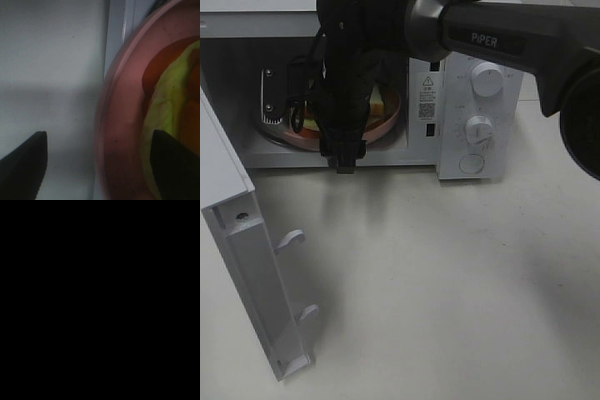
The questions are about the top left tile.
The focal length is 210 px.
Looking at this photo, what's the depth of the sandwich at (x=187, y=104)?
16.3 cm.
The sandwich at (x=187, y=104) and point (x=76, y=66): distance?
10.7 cm.
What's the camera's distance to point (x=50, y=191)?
21.6 cm.
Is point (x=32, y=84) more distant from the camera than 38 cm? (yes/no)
No.
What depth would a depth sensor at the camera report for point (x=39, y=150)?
10.4 cm.
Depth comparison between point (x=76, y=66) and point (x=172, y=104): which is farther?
Point (x=76, y=66).
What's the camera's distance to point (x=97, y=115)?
21.1 cm.
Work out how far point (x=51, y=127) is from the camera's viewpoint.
20.4 cm.
